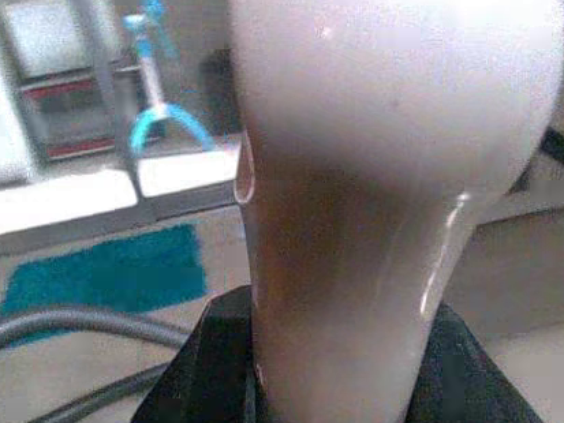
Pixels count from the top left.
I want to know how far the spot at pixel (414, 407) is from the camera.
approximately 6.6 centimeters

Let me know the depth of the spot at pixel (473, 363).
approximately 6.7 centimeters

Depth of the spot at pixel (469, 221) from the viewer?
approximately 6.1 centimeters

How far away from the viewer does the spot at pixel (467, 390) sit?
approximately 6.3 centimeters

